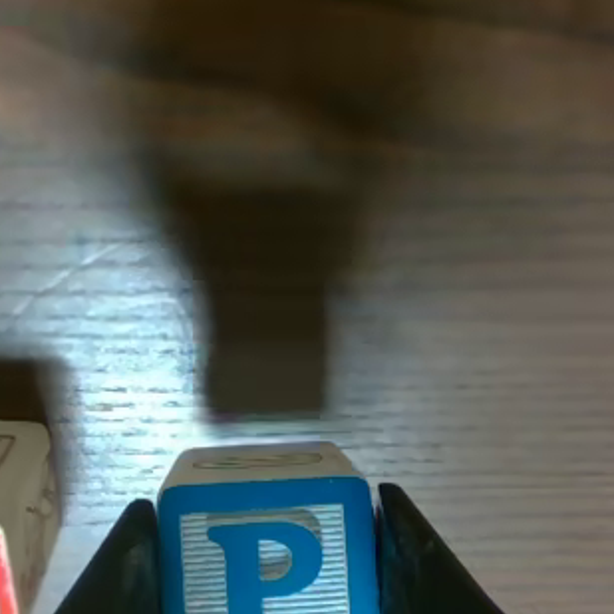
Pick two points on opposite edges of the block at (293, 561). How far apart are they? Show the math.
Real size ≈ 2.8 cm
Opposite edges: (161, 567), (373, 558)
Size in the image = √((373 − 161)² + (567 − 558)²) = 212 px
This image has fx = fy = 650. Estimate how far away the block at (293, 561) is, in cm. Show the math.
Depth = focal length × real size / size in the image = 650 × 2.8 / 212 = 8.6 cm
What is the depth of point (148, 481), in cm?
14.0
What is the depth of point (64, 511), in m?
0.143
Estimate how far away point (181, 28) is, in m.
0.106
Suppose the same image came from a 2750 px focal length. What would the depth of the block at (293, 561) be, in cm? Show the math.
Depth = focal length × real size / size in the image = 2750 × 2.8 / 212 = 36.3 cm
